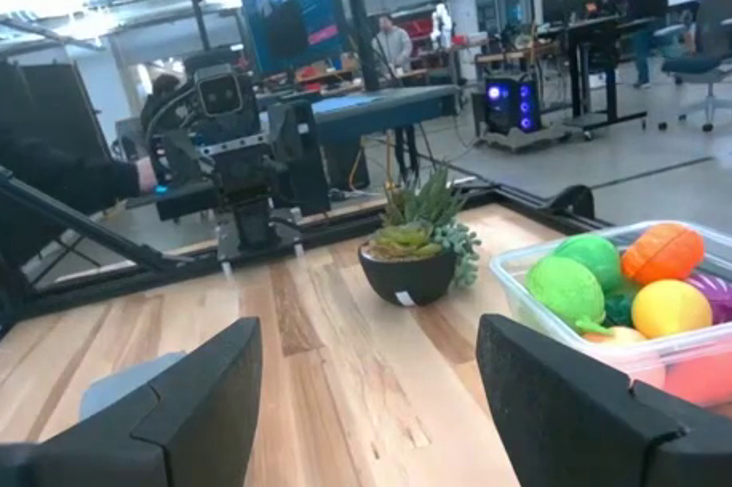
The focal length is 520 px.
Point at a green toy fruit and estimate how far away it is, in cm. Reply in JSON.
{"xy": [563, 285], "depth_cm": 35.4}
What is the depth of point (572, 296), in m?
0.345
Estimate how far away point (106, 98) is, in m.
4.756
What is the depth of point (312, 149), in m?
0.593
